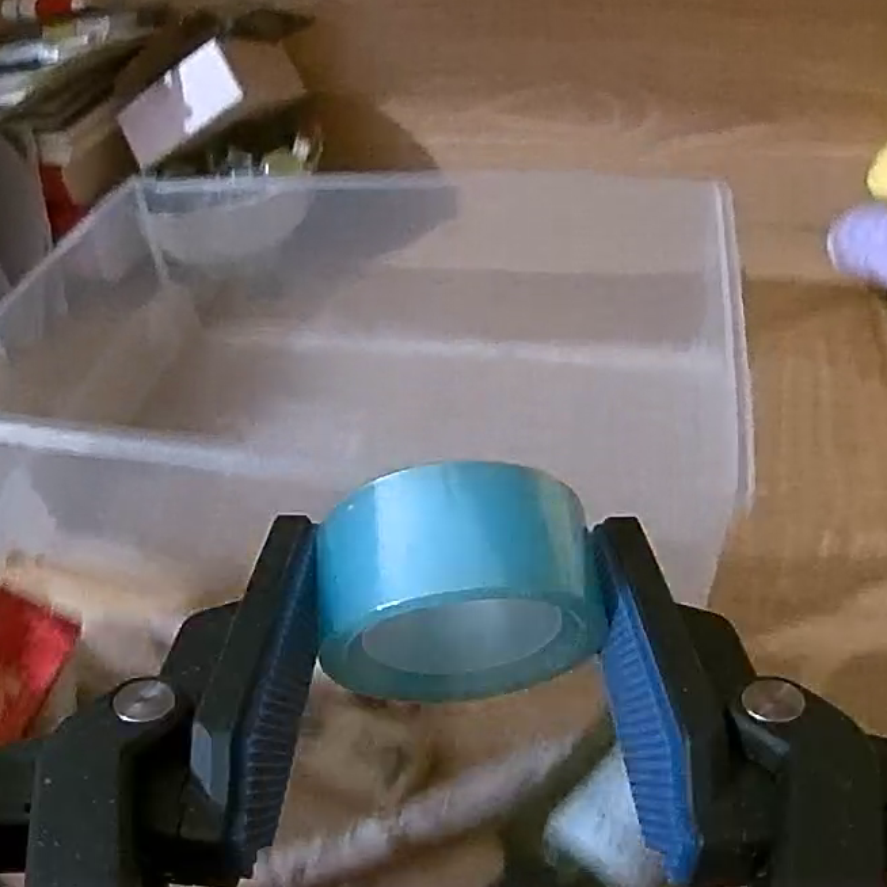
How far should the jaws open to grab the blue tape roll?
approx. 4cm
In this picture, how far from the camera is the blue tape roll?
approx. 10cm
